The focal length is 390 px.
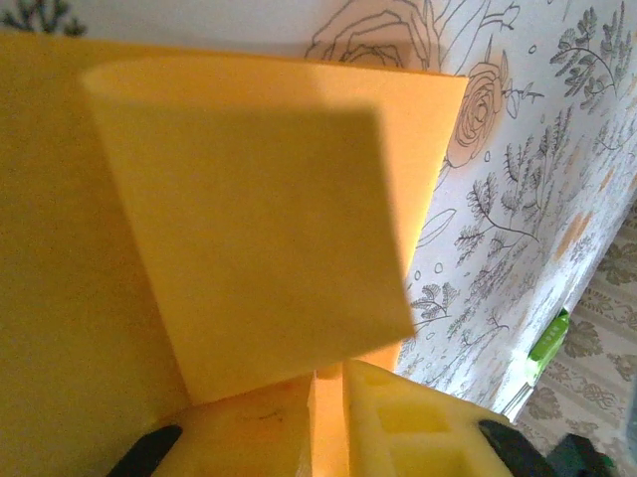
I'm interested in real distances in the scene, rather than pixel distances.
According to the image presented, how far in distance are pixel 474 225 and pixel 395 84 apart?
77 mm

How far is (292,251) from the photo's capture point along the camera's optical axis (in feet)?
0.215

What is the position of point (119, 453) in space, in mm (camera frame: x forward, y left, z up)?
(63, 33, -35)

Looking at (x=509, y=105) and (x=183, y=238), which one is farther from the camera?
(x=509, y=105)

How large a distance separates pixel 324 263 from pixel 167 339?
2.9cm

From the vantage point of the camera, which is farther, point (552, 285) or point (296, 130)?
point (552, 285)

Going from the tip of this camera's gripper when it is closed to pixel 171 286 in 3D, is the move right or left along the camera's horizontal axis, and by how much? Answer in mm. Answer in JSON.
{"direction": "left", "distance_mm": 24}

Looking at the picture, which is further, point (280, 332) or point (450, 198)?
point (450, 198)

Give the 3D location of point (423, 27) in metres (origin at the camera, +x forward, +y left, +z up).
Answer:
(0.069, -0.018, 0.038)

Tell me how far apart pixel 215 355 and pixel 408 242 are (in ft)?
0.172

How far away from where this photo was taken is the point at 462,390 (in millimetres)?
239

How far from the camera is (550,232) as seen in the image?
0.221 metres

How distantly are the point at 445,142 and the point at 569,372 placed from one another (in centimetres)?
72.3

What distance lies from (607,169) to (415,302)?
229 mm

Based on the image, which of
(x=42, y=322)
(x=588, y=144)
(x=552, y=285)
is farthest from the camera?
(x=552, y=285)

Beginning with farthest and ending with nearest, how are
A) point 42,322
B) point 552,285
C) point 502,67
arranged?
point 552,285 → point 502,67 → point 42,322

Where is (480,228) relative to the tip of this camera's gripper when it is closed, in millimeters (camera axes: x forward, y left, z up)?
(42, -54, 38)

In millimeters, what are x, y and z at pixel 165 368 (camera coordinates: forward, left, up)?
(62, 25, -21)

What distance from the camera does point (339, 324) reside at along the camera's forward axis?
7.8 cm

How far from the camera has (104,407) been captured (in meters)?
0.056

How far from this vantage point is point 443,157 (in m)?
0.089

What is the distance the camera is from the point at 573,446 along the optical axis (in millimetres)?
140

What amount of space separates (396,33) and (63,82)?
0.051 m

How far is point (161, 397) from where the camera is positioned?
0.064 metres

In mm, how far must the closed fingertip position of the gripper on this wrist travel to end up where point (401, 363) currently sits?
54

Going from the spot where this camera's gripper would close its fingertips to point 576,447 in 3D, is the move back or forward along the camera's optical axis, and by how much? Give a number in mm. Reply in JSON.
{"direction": "forward", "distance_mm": 46}

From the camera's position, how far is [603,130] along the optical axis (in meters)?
0.206
